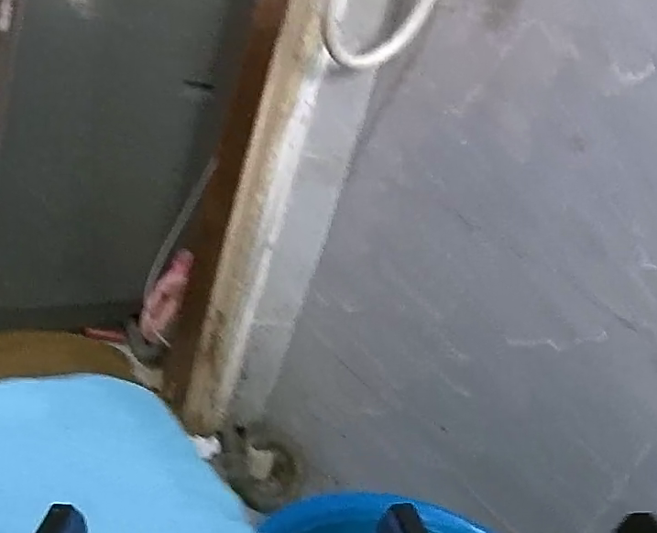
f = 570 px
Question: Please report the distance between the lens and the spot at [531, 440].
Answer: 64.7 centimeters

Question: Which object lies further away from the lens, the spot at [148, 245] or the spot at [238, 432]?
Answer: the spot at [148, 245]

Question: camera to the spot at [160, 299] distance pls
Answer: 119.4 centimeters

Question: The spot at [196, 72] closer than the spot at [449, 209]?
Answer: nope

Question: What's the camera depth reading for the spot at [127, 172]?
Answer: 109.9 centimeters

